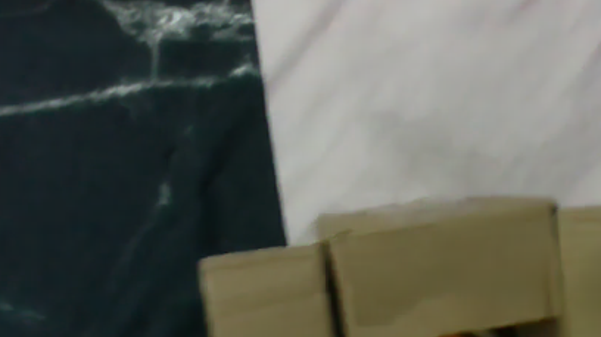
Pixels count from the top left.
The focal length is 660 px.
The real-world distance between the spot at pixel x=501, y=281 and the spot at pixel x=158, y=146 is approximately 242 millimeters.
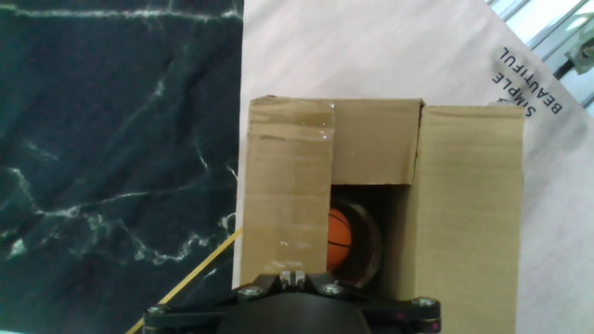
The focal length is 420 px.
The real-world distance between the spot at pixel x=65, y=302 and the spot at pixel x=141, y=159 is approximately 147 millimeters.
